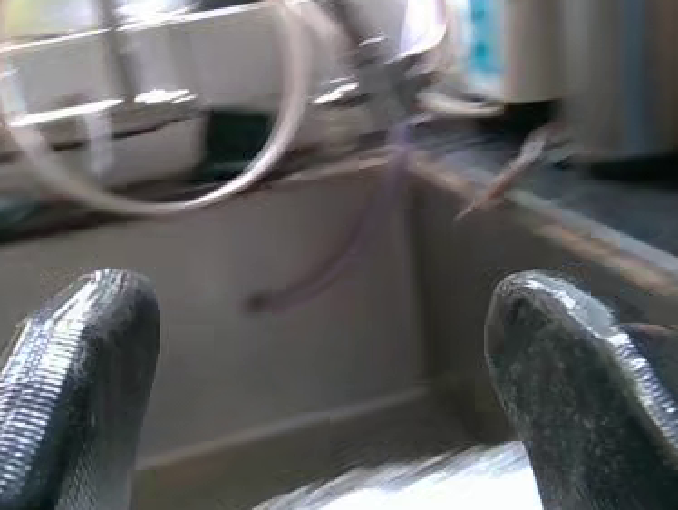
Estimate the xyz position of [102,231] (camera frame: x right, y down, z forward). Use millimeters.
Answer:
(-187, -19, 554)

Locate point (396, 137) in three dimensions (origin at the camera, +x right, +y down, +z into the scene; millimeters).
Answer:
(46, -97, 594)

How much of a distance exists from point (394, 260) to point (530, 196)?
0.21 meters

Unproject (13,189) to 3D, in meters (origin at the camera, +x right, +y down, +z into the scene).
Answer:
(-0.261, -0.052, 0.556)

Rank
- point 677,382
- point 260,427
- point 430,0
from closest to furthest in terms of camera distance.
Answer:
point 677,382
point 430,0
point 260,427

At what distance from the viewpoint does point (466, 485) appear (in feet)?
0.55

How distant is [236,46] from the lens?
59.3 cm

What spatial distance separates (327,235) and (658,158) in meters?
0.26

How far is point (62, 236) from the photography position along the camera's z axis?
545 mm

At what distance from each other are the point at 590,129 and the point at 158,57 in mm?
332

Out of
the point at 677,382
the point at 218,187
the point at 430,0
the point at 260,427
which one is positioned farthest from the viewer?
the point at 260,427

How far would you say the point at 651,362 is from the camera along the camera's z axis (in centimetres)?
7.3

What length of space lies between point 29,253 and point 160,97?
159 millimetres

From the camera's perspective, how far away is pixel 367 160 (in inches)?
23.66

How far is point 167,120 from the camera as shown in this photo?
1.820 feet

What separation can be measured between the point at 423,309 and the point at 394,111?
0.22 m

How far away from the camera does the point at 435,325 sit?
1.975 ft

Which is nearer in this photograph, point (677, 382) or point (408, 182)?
point (677, 382)

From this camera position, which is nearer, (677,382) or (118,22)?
(677,382)

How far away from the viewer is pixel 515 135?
0.56m

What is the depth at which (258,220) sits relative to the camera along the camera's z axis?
0.59 m

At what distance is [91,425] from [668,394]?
0.176 feet

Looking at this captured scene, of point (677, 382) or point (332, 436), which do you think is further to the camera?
point (332, 436)
